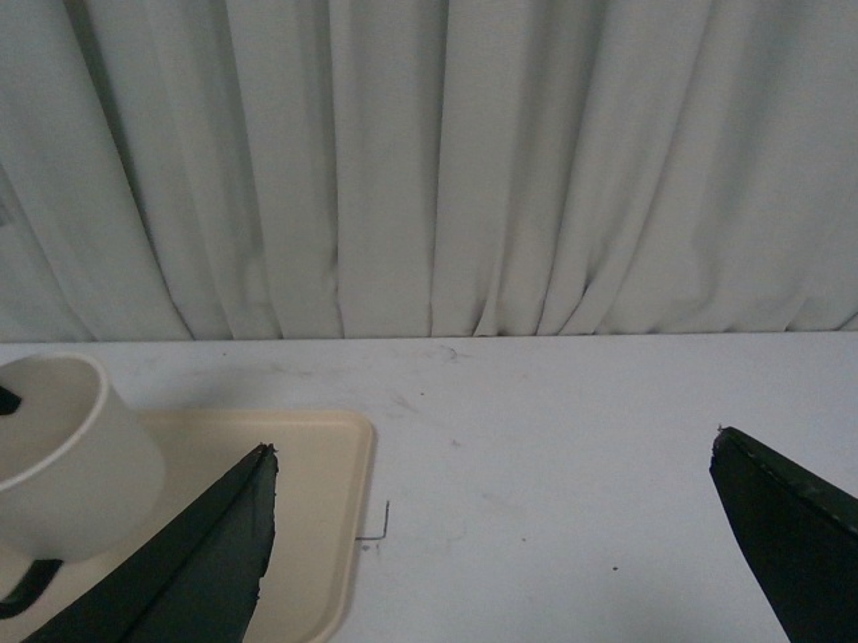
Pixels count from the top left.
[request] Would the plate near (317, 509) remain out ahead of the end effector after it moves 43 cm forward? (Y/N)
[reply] N
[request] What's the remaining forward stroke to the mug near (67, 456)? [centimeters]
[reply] 13.4
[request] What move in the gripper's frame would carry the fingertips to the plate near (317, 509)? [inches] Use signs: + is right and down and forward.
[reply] -3.7, 10.0, 8.1
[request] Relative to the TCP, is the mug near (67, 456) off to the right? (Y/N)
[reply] N
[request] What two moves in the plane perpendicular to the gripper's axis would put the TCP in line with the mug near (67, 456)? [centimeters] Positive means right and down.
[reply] -20.2, 13.1
